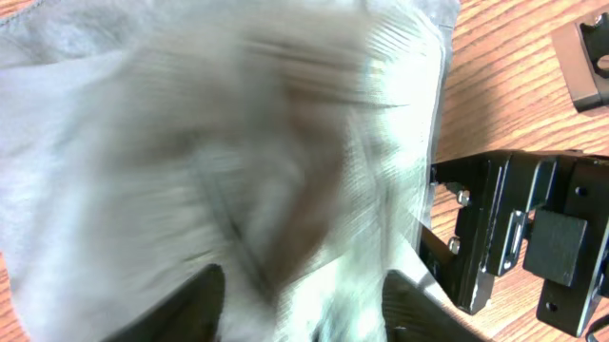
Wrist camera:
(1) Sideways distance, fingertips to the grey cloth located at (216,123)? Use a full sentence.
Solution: The lateral offset of the grey cloth located at (216,123) from the gripper fingertips is 5.7 cm left.
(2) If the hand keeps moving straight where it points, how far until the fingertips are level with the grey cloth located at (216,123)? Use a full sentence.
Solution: The gripper's remaining advance to be level with the grey cloth located at (216,123) is 12.2 cm.
